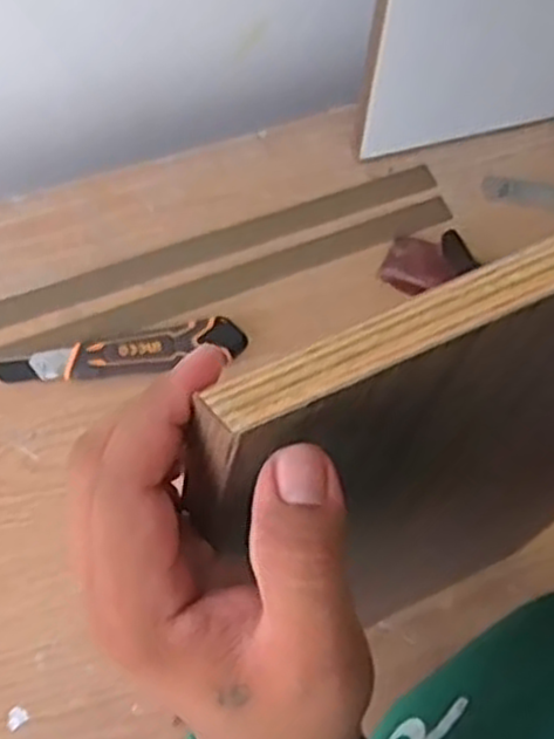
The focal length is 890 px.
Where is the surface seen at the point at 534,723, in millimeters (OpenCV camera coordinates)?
(88, 123, 313)

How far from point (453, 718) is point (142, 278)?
612 mm

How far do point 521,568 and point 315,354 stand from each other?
2.058 ft

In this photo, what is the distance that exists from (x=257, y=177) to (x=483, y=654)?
0.67m

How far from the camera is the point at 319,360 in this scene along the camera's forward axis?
25.0 cm

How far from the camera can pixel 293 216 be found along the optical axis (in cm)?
95.0

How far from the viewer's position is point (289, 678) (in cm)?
22.7

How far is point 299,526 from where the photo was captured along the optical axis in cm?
22.2

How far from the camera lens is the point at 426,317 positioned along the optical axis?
0.26 meters

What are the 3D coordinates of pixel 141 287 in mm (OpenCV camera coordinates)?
(-134, -78, 869)

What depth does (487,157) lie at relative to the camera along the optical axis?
0.99 meters

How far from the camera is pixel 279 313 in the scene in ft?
2.85

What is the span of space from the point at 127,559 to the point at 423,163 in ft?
2.66

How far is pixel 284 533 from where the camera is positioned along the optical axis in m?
0.22

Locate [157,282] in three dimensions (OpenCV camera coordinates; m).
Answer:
(-0.119, -0.083, 0.875)

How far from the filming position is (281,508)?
0.23m
